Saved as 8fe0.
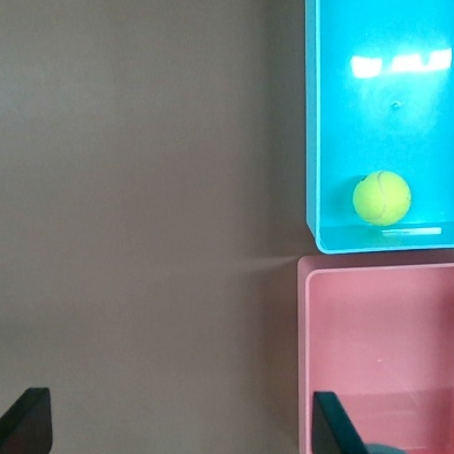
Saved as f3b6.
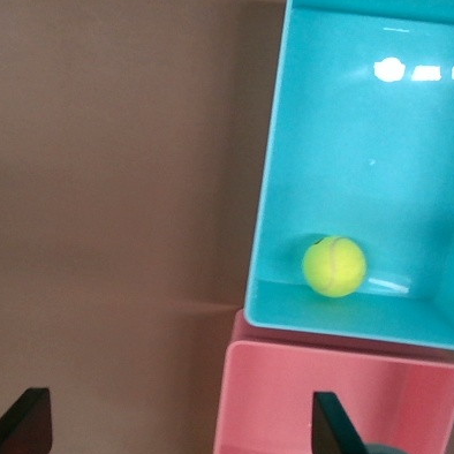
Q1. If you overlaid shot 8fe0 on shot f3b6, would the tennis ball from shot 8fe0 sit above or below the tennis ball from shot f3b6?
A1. above

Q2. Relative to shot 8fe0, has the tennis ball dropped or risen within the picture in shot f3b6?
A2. dropped

